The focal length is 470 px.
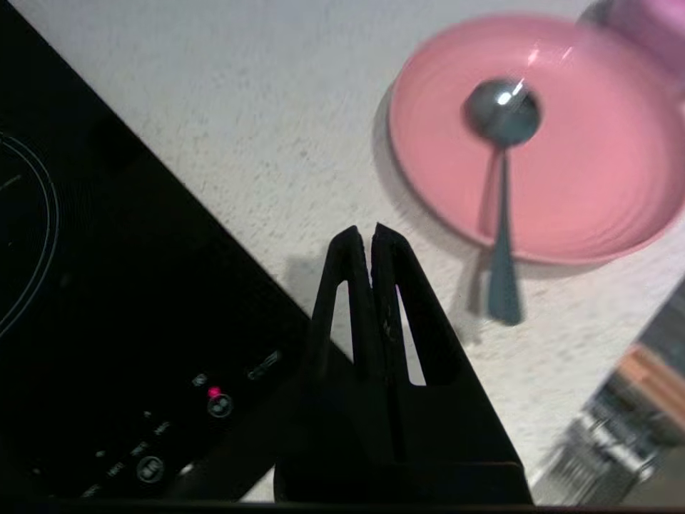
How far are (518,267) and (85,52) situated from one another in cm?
32.5

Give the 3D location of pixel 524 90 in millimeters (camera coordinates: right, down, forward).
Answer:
(120, -110, 310)

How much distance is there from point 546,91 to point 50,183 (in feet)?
1.054

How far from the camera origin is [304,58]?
1.071 feet

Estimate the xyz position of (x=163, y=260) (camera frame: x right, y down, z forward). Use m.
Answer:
(-0.101, 0.002, 0.256)

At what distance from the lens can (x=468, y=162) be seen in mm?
300

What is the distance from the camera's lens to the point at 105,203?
26.5cm

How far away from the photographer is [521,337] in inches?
10.48

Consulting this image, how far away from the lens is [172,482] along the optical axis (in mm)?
211

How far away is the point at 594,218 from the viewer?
0.941ft

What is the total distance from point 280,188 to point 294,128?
1.77 inches

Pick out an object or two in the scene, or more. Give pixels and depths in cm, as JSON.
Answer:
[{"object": "spoon", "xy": [500, 143], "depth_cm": 30.5}, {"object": "black induction hob", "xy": [8, 285], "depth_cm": 23.9}]

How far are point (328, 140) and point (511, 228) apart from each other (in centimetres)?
12.8

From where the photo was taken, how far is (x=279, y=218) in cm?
28.5

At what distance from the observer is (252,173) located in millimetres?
294
